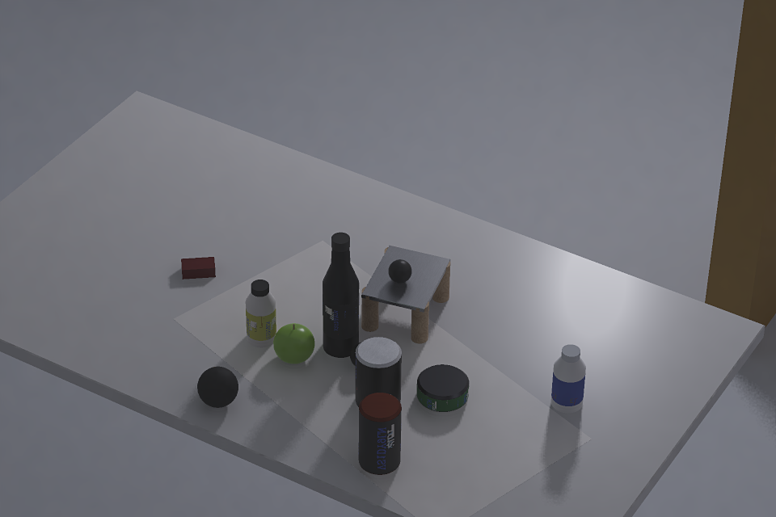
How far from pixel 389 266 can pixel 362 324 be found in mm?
111

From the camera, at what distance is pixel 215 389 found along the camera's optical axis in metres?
3.61

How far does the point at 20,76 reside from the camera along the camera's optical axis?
5733mm

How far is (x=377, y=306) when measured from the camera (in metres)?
3.78

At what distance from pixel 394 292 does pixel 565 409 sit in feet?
1.16

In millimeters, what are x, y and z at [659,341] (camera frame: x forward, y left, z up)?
(3796, -457, -140)

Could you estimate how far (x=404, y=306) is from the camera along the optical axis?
3.75 m

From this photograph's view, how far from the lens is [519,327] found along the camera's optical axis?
3820 millimetres

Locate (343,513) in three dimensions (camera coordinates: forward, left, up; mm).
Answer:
(4538, 90, -513)

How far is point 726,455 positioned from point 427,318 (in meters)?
1.16

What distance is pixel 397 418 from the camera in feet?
11.40

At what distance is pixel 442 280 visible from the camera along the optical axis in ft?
12.59

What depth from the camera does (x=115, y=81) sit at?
18.769 feet

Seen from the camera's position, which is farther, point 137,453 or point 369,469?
point 137,453

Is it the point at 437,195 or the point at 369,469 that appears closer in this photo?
the point at 369,469

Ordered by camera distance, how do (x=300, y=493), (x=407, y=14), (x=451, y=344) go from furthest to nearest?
1. (x=407, y=14)
2. (x=300, y=493)
3. (x=451, y=344)

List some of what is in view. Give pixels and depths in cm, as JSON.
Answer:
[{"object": "ball", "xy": [217, 387], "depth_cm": 361.2}]

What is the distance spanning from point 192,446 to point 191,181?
30.29 inches
